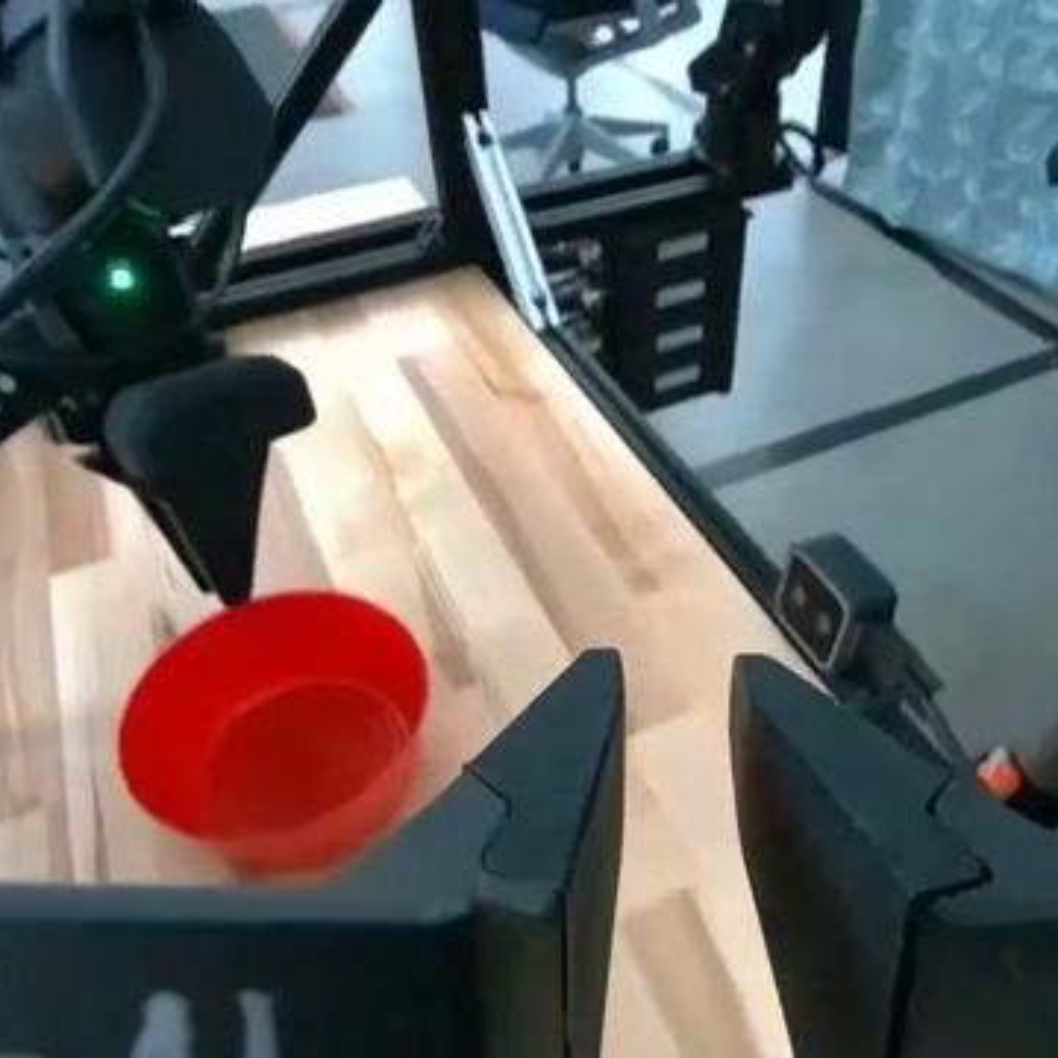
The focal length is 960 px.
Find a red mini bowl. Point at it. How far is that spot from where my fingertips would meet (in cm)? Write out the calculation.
Where the fingertips would meet: at (694, 704), depth: about 11.0 cm
Red mini bowl: at (268, 730), depth: about 42.0 cm
Forward = object depth - fingertip depth = 42.0 - 11.0 = 31.0 cm
Right of the fingertips: about -15.9 cm
Down from the fingertips: about 6.6 cm
Distance = sqrt(forward^2 + right^2 + down^2) = sqrt(31.0^2 + (-15.9)^2 + 6.6^2) = 35.5 cm
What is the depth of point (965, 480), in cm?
172.0
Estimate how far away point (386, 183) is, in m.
0.849
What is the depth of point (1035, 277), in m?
2.102
